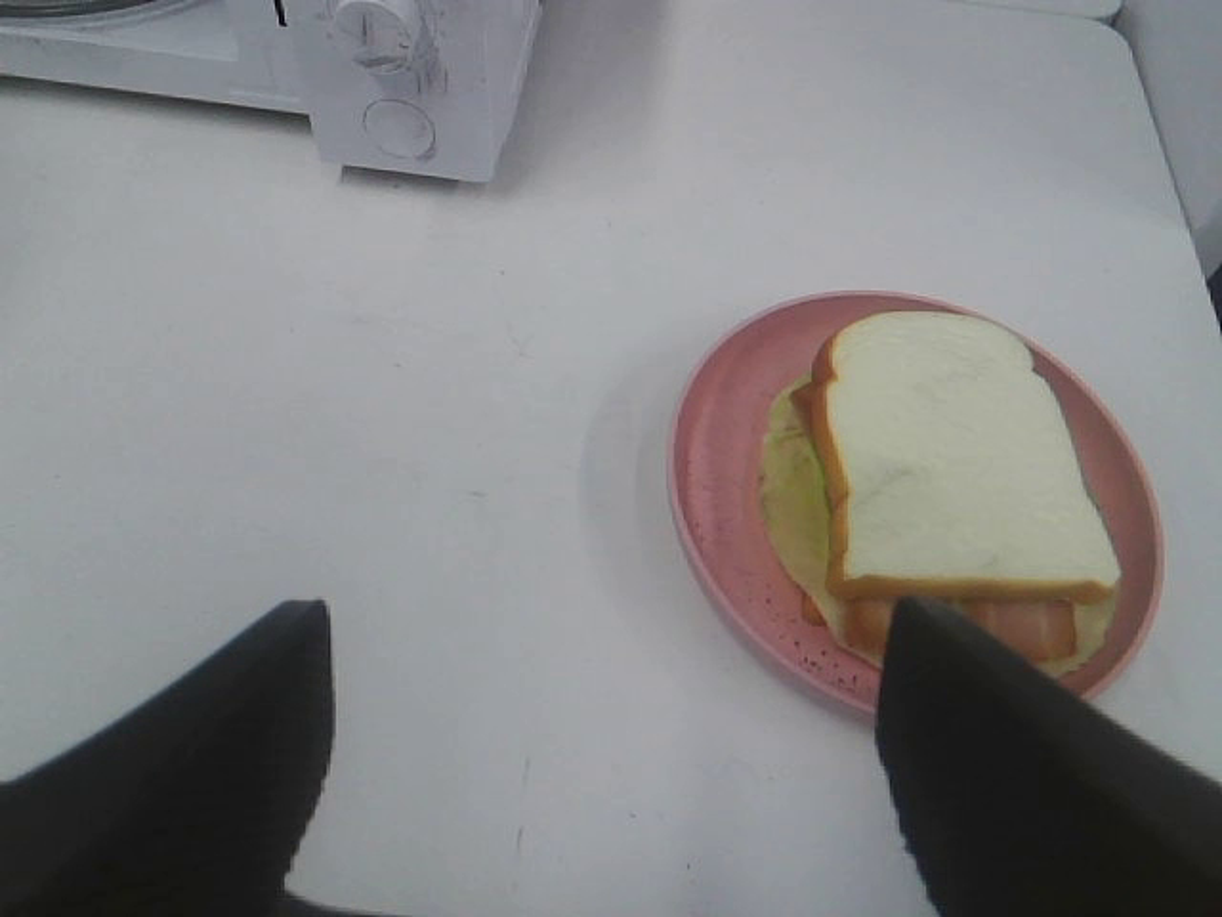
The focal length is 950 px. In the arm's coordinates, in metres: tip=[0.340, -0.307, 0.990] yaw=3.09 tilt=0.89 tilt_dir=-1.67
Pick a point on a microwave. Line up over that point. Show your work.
Microwave: at (405, 85)
Where the gripper would land: (551, 872)
Error right in the image ≈ -0.077 m
Error up in the image ≈ 0.336 m
Image right, in the arm's axes = (cos(yaw), sin(yaw)) = (cos(3.09), sin(3.09)) = (-0.999, 0.052)
Image up, in the arm's axes = (-sin(yaw), cos(yaw)) = (-0.052, -0.999)
Move = error right × image right + error up × image up = -0.077 × (-0.999, 0.052) + 0.336 × (-0.052, -0.999) = (0.059, -0.340) m
New position = tip + move = (0.340, -0.307) + (0.059, -0.340) = (0.399, -0.647) m
Distance to move = √(0.059² + (-0.340)²) = 0.345 m
Already lined up (within 0.02 m)? 0.345 ≥ 0.02, so no
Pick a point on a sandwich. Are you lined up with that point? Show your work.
Sandwich: at (923, 476)
Where the gripper would land: (551, 872)
Error right in the image ≈ 0.145 m
Error up in the image ≈ 0.140 m
Image right, in the arm's axes = (cos(yaw), sin(yaw)) = (cos(3.09), sin(3.09)) = (-0.999, 0.052)
Image up, in the arm's axes = (-sin(yaw), cos(yaw)) = (-0.052, -0.999)
Move = error right × image right + error up × image up = 0.145 × (-0.999, 0.052) + 0.140 × (-0.052, -0.999) = (-0.152, -0.132) m
New position = tip + move = (0.340, -0.307) + (-0.152, -0.132) = (0.188, -0.439) m
Distance to move = √((-0.152)² + (-0.132)²) = 0.201 m
Lined up (within 0.02 m)? 0.201 ≥ 0.02, so no
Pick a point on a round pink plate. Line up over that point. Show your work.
Round pink plate: at (770, 352)
Where the gripper would land: (551, 872)
Error right in the image ≈ 0.100 m
Error up in the image ≈ 0.223 m
Image right, in the arm's axes = (cos(yaw), sin(yaw)) = (cos(3.09), sin(3.09)) = (-0.999, 0.052)
Image up, in the arm's axes = (-sin(yaw), cos(yaw)) = (-0.052, -0.999)
Move = error right × image right + error up × image up = 0.100 × (-0.999, 0.052) + 0.223 × (-0.052, -0.999) = (-0.111, -0.218) m
New position = tip + move = (0.340, -0.307) + (-0.111, -0.218) = (0.229, -0.525) m
Distance to move = √((-0.111)² + (-0.218)²) = 0.245 m
Already lined up (within 0.02 m)? 0.245 ≥ 0.02, so no
